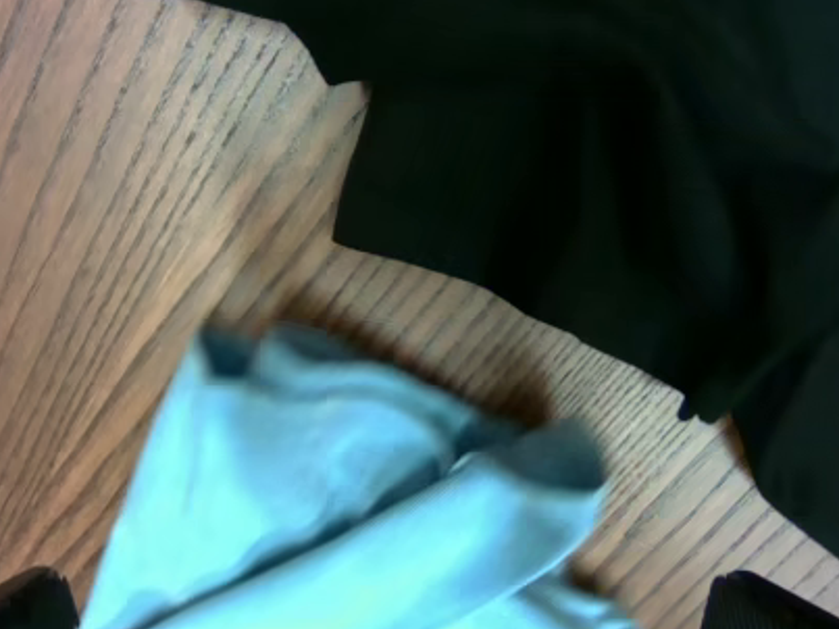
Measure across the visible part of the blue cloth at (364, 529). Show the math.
Physical size ≈ 15.4 cm
Edges: (116, 531), (591, 529)
Apparent size = sqrt((591 - 116)^2 + (531 - 529)^2) = 475 px
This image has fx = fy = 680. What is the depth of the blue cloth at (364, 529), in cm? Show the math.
Distance from the camera = focal length * physical size / apparent size = 680 * 15.4 / 475 = 22.0 cm
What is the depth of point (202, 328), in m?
0.20
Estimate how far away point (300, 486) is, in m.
0.21
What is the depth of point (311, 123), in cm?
18.2
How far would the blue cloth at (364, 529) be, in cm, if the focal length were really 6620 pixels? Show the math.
Distance from the camera = focal length * physical size / apparent size = 6620 * 15.4 / 475 = 214.6 cm
